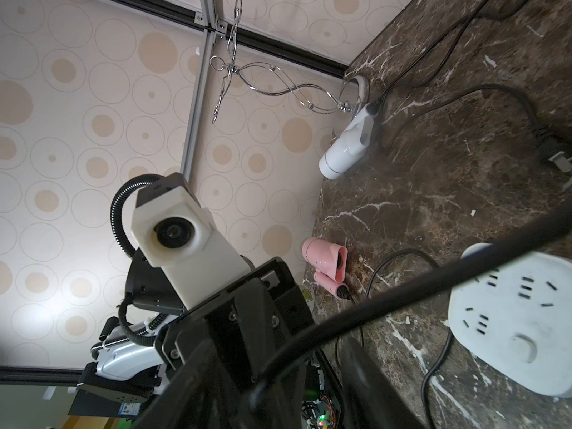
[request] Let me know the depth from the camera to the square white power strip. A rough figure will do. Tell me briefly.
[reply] Depth: 186 millimeters.
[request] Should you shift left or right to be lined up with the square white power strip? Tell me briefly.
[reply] That's right.
